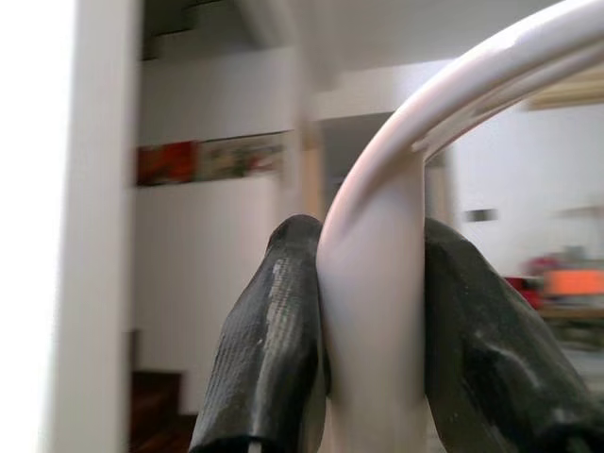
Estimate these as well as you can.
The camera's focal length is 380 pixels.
- distance from camera to point (427,381): 7 cm
- range to point (392,178): 6 cm
- distance from camera to point (277,267): 6 cm
- point (382,395) distance from lens: 7 cm
- point (39,313) to point (427,381) straight line: 62 cm
- closest to lens, point (39,313) or point (432,402): point (432,402)
- depth to point (23,391): 50 cm
- point (23,391) distance from point (382,395): 61 cm
